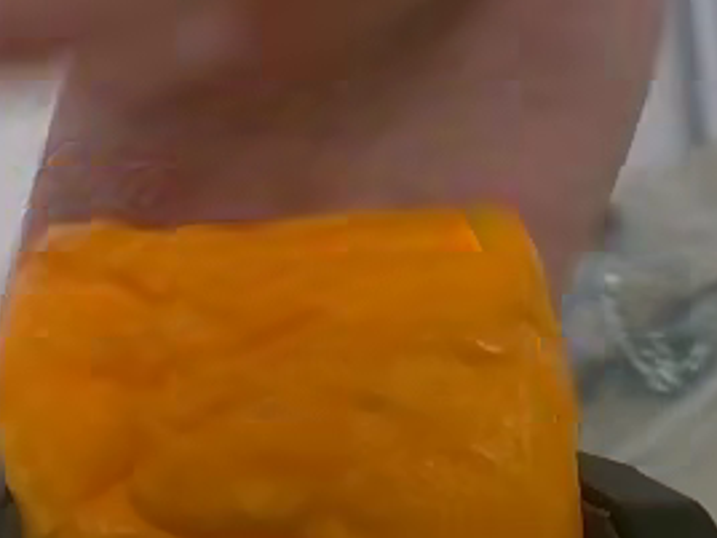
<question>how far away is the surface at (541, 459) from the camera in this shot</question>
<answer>7.9 centimetres</answer>
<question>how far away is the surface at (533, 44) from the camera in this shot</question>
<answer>14.1 centimetres</answer>
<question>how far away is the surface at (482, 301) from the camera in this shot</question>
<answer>8.6 centimetres</answer>
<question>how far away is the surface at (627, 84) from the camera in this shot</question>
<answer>14.7 centimetres</answer>
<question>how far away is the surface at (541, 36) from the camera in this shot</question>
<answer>14.1 centimetres</answer>
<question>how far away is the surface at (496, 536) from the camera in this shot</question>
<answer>7.6 centimetres</answer>
